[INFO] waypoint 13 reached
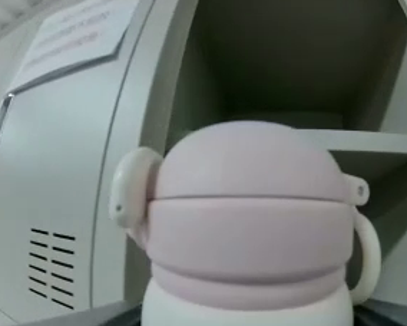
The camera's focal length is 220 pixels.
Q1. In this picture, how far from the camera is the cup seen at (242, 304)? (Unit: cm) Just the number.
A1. 5.3

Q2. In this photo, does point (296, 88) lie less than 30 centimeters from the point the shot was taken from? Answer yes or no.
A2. no

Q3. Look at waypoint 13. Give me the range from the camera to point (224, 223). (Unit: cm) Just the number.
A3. 5.6

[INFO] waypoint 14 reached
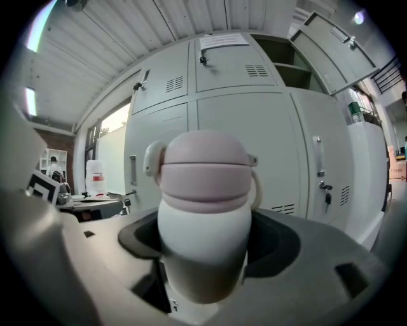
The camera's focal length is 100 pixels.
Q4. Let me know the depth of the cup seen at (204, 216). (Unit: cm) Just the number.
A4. 6.0

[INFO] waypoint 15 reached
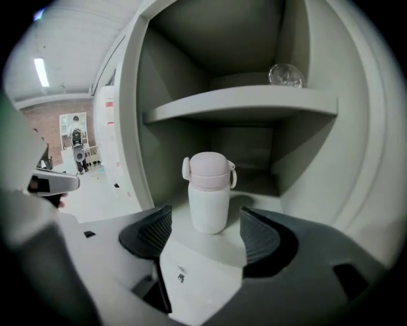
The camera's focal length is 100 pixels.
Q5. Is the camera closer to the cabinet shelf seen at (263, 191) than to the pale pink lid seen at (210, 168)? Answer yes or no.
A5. no

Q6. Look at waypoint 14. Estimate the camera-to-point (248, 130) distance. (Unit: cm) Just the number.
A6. 22.5

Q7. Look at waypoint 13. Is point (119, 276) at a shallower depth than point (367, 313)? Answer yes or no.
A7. no

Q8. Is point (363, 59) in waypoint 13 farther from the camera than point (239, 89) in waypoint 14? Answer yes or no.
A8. yes

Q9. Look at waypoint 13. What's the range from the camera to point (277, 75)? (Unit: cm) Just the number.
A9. 37.3

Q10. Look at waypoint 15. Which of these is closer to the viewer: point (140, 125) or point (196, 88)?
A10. point (140, 125)

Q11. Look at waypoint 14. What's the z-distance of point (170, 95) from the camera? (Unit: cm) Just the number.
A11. 28.8

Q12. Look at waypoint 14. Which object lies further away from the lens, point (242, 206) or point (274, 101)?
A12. point (274, 101)

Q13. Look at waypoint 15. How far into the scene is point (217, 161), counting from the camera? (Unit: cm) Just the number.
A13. 13.2

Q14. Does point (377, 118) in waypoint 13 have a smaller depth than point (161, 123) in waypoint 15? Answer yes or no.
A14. no

